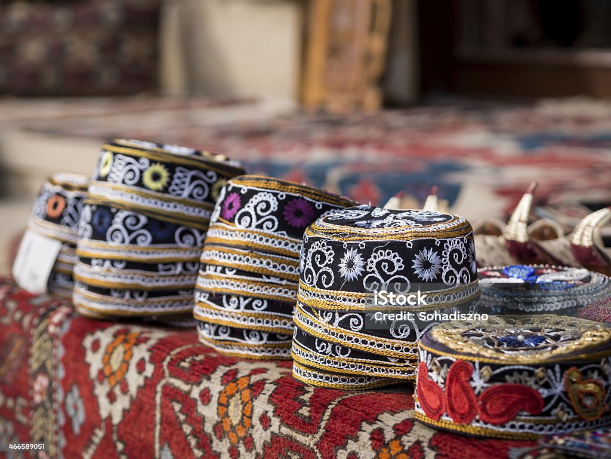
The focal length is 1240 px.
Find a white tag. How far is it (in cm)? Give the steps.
Pixel: (35, 261)
Edge pixels: (28, 290), (42, 235)
Size in pixels = √((42 − 28)² + (290 − 235)²) = 57 px
True size ≈ 7.2 cm
Depth = focal length × true size / size in pixels = 1240 × 7.2 / 57 = 156.6 cm
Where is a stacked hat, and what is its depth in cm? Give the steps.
Pixel: (367, 272)
Edge pixels: (298, 378), (448, 214)
Size in pixels = √((448 − 298)² + (378 − 214)²) = 222 px
True size ≈ 20.5 cm
Depth = focal length × true size / size in pixels = 1240 × 20.5 / 222 = 114.5 cm
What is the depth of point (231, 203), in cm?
127.9
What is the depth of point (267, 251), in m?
1.259
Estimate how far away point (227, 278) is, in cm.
127.1
